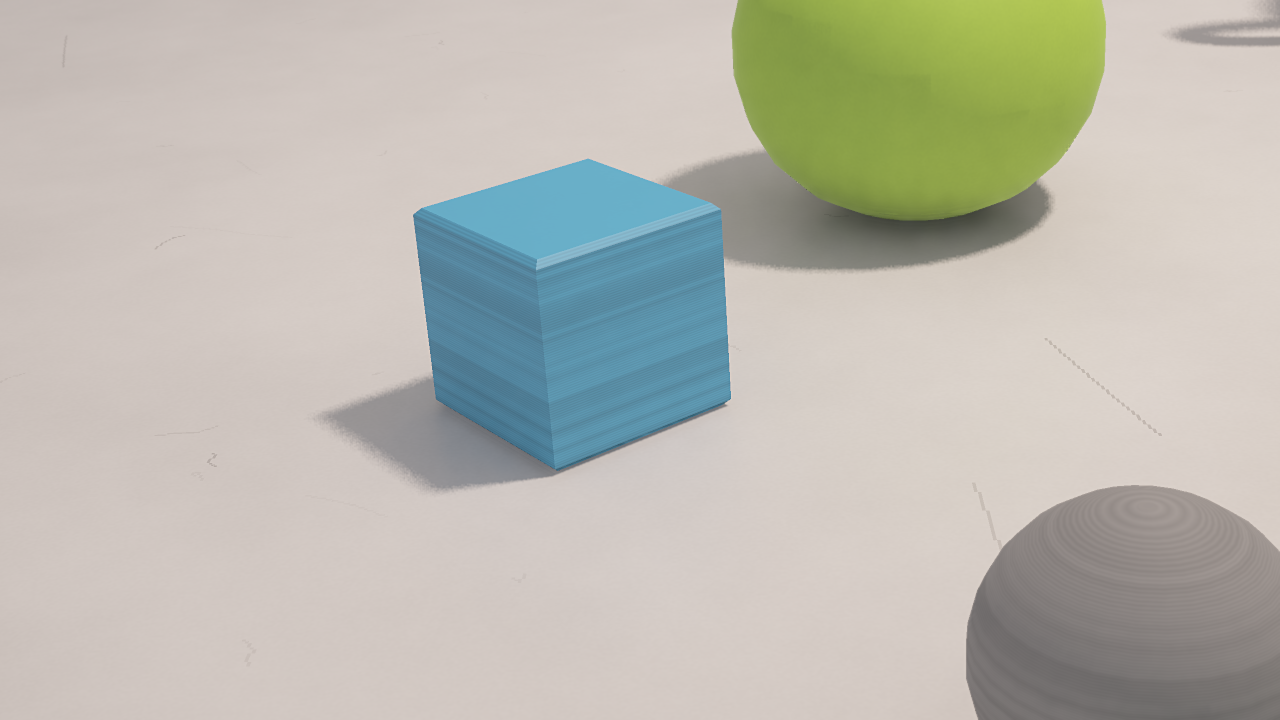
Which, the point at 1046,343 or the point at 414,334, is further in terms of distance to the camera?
the point at 414,334

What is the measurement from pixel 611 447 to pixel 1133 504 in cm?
13.0

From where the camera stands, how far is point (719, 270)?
0.337 metres

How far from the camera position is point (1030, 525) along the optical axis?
228 millimetres

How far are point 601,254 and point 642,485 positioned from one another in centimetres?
4.0

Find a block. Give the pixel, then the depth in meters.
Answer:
(575, 309), 0.319 meters

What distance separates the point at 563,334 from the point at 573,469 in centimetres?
2.6

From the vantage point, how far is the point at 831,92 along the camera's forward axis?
39.3cm

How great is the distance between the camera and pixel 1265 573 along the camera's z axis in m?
0.214

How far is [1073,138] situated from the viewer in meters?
0.415

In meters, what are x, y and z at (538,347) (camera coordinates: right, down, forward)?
(-0.017, -0.002, 0.319)

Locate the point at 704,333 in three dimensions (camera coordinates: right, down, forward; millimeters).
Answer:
(12, -5, 339)

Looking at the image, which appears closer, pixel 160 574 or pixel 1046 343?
pixel 160 574

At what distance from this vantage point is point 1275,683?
20.9cm

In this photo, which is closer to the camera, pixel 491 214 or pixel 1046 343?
pixel 491 214

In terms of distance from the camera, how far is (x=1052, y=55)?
1.283 ft

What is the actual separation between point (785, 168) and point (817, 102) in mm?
28

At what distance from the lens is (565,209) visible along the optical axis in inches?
13.17
